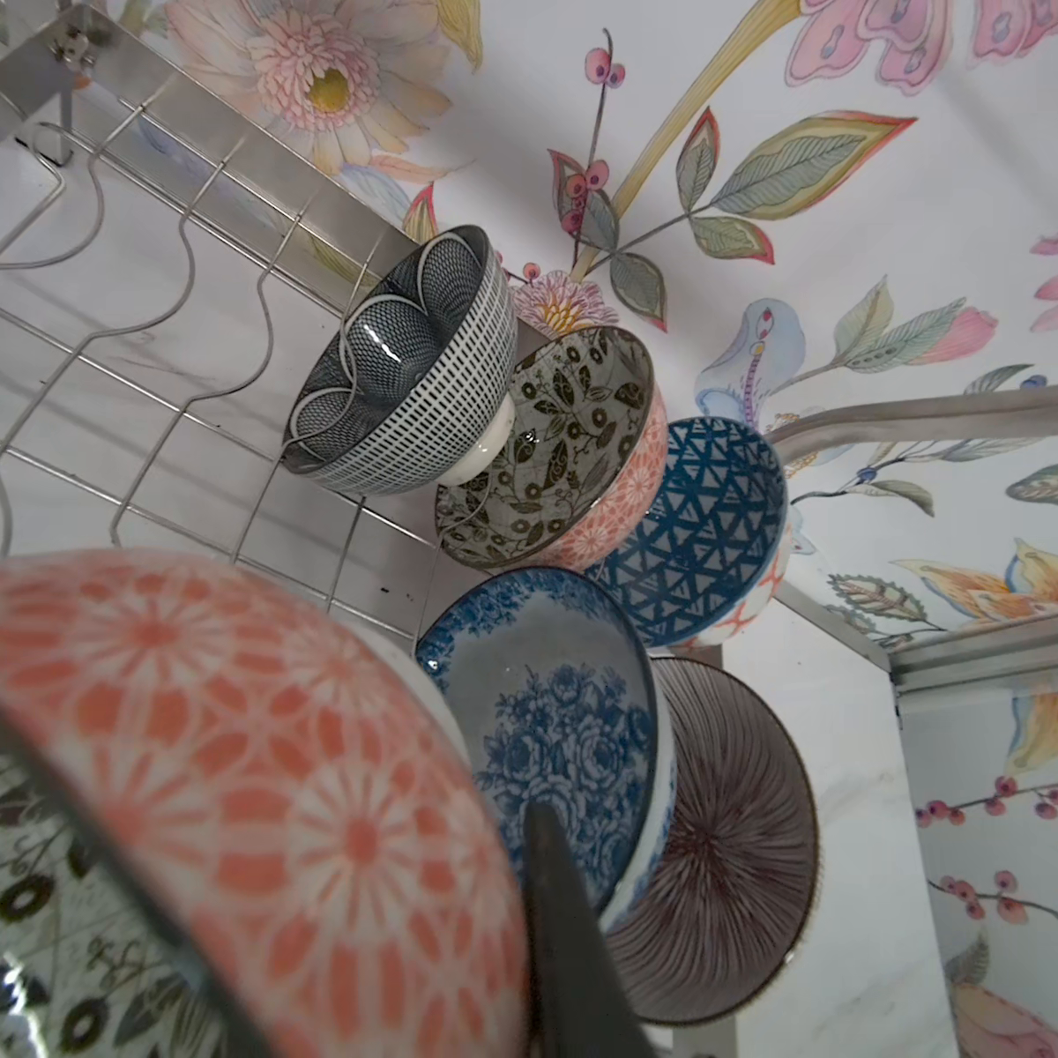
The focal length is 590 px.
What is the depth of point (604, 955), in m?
0.064
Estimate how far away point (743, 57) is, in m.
0.263
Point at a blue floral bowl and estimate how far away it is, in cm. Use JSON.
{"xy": [532, 655], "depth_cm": 23.7}
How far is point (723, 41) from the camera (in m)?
0.260
